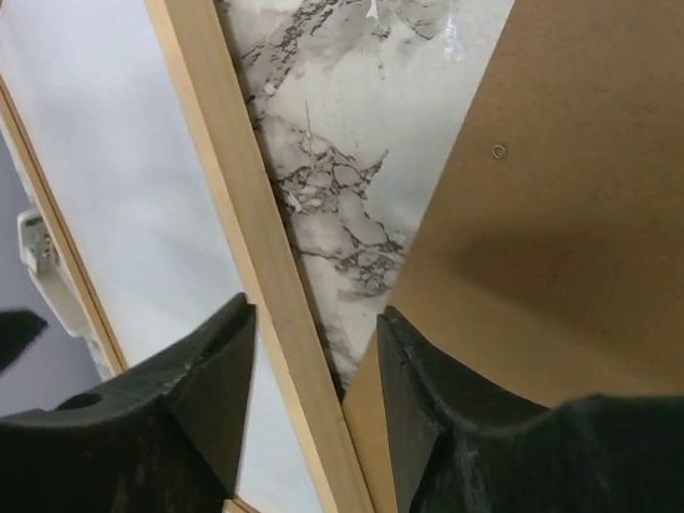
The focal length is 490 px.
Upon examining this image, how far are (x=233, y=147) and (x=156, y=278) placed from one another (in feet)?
0.638

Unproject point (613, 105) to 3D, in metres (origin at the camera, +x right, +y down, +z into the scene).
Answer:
(0.063, -0.035, 0.113)

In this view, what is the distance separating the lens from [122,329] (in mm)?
465

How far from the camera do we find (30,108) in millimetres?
407

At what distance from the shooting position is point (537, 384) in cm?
15.8

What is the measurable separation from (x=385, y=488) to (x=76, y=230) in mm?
367

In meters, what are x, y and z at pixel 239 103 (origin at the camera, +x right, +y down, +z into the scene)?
(-0.041, -0.062, 0.195)

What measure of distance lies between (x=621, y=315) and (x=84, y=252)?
1.501 feet

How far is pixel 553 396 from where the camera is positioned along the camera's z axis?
6.12 inches

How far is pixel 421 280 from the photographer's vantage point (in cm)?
17.6

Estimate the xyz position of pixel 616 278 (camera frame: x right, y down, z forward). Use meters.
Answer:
(0.072, 0.006, 0.128)

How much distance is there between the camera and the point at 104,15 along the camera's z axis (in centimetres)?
26.1

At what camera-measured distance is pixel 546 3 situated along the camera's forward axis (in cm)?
11.5

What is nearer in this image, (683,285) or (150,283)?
(683,285)

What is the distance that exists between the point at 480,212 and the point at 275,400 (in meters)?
0.193

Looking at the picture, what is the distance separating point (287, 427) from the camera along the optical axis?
0.297 metres

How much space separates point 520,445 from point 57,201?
0.506 metres

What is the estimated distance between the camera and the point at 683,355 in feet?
0.406

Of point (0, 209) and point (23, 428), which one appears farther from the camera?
point (0, 209)

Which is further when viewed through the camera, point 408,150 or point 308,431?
point 308,431

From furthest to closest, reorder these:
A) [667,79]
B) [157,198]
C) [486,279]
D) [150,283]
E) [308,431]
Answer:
[150,283] → [157,198] → [308,431] → [486,279] → [667,79]

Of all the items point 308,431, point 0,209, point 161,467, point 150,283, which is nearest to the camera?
point 161,467

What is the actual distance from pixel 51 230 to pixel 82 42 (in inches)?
8.89
